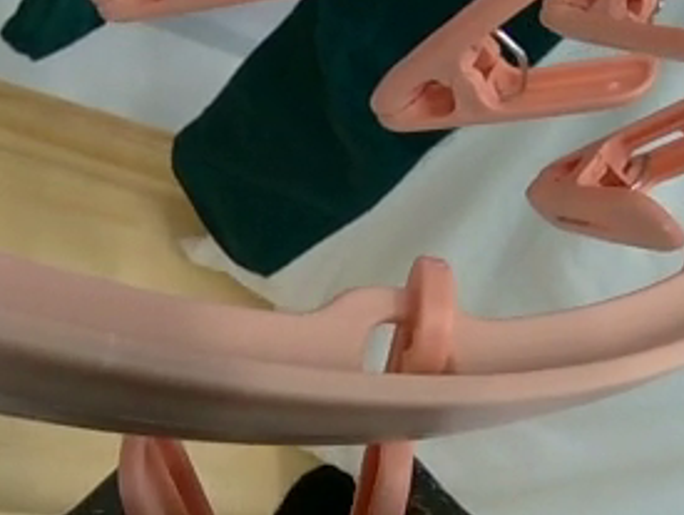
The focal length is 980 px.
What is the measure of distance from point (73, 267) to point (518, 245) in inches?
9.53

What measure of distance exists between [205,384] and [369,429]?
0.070 ft

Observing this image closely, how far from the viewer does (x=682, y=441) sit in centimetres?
40.3

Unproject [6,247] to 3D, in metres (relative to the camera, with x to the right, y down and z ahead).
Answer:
(-0.179, -0.005, 0.511)

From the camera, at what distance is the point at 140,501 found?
4.24 inches

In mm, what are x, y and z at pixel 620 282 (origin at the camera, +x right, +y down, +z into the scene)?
(119, 11, 423)

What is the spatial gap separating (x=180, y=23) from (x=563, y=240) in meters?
0.34

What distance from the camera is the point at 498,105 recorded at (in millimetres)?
201

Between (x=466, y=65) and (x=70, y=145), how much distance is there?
0.38m

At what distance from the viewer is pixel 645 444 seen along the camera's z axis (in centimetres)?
41.6

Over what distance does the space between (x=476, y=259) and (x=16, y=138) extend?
0.832 feet

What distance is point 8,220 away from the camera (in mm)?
518

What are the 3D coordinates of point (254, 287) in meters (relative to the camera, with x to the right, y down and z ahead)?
(-0.050, 0.018, 0.560)

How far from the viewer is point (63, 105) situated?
0.51 metres

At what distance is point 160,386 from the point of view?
83 mm

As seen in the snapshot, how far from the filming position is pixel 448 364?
10.7 cm

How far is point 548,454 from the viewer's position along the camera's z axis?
45.2 cm

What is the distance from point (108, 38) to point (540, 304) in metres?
0.33
